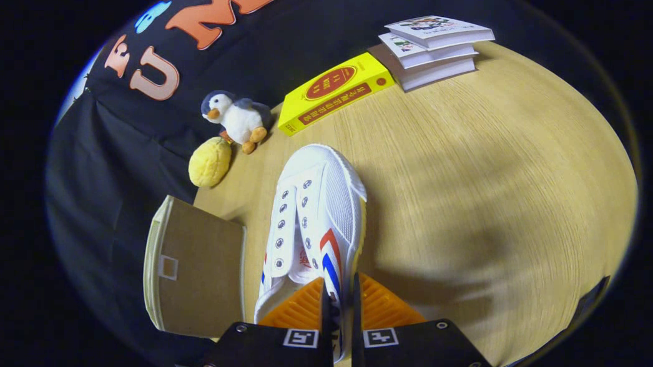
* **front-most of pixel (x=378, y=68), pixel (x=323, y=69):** pixel (x=378, y=68)
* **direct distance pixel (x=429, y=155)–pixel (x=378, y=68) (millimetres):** 230
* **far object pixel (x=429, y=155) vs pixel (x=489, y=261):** pixel (x=429, y=155)
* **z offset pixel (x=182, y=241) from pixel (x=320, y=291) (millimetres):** 128
